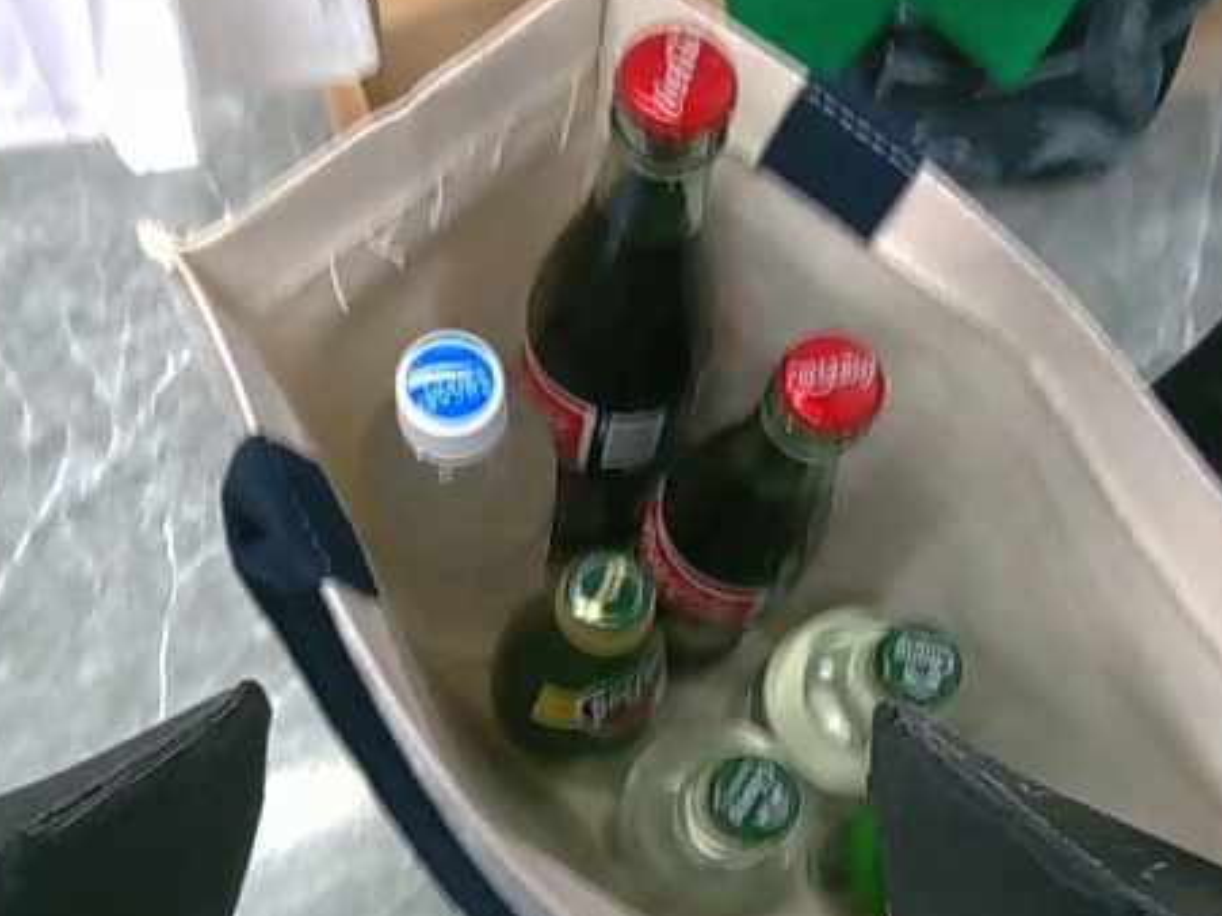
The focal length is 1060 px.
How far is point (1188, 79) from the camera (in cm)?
59.9
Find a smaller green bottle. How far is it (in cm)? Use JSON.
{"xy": [578, 668], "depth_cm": 33.8}
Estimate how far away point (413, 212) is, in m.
0.274
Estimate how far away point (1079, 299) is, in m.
0.564
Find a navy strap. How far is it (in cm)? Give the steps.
Position in the image: (844, 153)
Endpoints: (789, 112), (901, 193)
Size in pixels = √((901 - 789)² + (193 - 112)²) = 138 px
Physical size ≈ 3.6 cm
Distance = focal length · physical size / size in pixels = 1060 · 3.6 / 138 = 27.7 cm
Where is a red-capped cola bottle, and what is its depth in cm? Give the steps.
Position in the image: (616, 359)
Endpoints: (535, 285), (707, 304)
Size in pixels = √((707 - 535)² + (304 - 285)²) = 173 px
Physical size ≈ 5.1 cm
Distance = focal length · physical size / size in pixels = 1060 · 5.1 / 173 = 31.2 cm
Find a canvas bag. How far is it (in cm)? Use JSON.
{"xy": [1158, 670], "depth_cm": 29.3}
